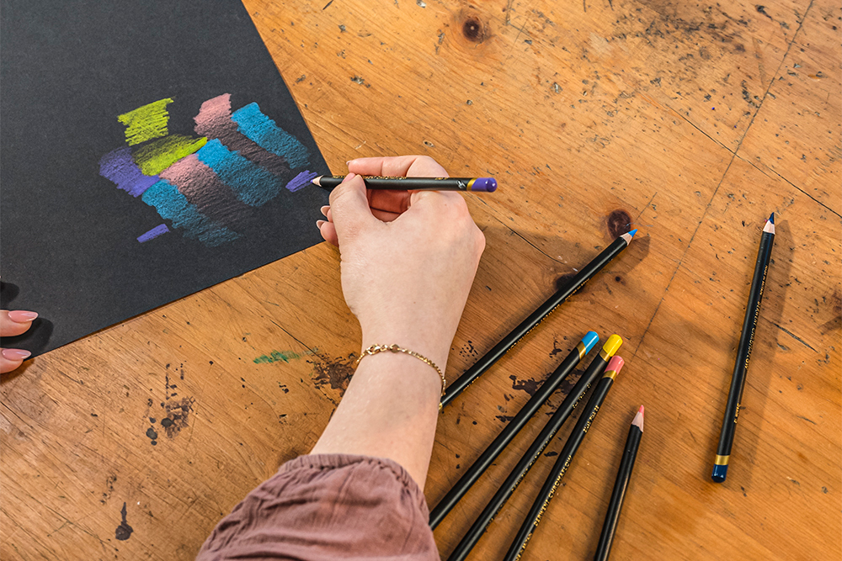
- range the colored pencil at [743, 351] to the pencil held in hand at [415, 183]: 9.5in.
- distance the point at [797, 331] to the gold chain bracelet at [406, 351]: 10.7in.
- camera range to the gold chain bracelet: 12.3in.
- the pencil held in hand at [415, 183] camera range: 13.7in.
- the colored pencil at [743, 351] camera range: 14.5in.
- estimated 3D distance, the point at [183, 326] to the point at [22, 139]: 7.0in.
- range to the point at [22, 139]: 15.3in.
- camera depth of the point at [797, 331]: 14.9in.
